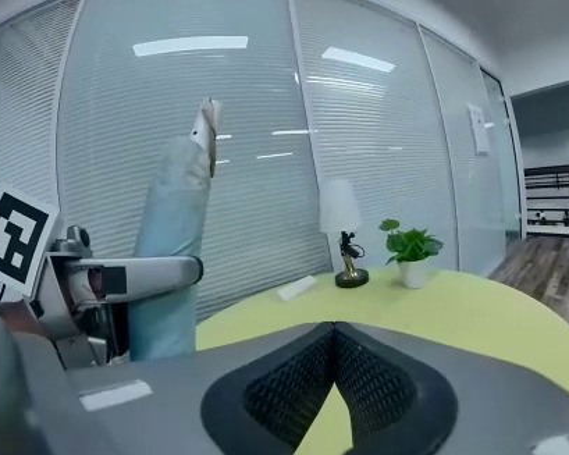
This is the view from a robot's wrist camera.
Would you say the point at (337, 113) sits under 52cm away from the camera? no
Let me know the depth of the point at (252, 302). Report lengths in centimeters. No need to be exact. about 81cm
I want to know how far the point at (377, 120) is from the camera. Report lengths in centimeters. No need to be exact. about 101cm
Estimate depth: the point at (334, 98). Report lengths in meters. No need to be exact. about 0.93m
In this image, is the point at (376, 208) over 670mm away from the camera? yes
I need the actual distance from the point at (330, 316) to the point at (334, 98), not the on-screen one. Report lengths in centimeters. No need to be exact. about 99cm
